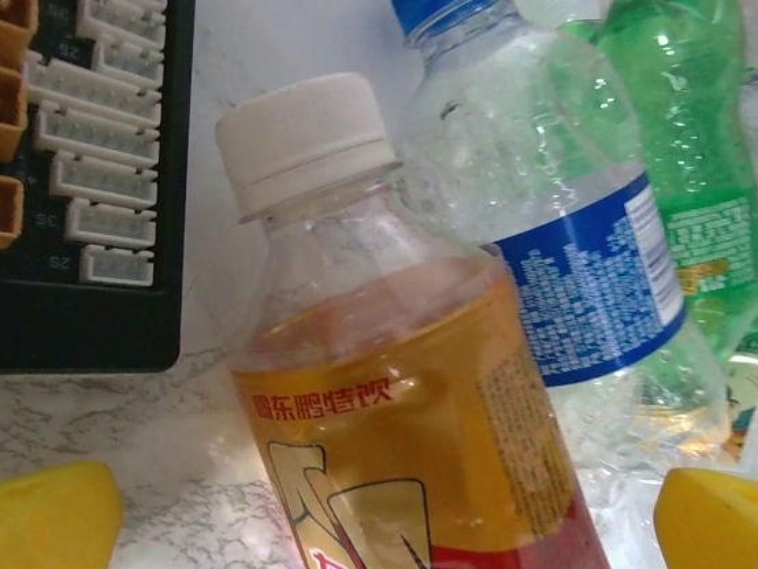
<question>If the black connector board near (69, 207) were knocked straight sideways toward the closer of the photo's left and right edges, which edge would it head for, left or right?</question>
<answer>Left.</answer>
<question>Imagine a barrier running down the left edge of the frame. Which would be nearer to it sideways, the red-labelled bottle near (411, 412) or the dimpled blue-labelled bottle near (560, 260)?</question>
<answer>The red-labelled bottle.</answer>
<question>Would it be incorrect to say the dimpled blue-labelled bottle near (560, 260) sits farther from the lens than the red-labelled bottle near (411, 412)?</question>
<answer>No.</answer>
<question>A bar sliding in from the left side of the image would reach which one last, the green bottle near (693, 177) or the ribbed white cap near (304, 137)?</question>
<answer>The green bottle.</answer>
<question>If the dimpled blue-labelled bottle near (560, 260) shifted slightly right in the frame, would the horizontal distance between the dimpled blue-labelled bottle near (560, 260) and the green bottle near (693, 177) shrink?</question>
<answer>Yes.</answer>
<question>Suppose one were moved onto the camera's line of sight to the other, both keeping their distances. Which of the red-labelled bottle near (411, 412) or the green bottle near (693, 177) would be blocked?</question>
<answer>The green bottle.</answer>
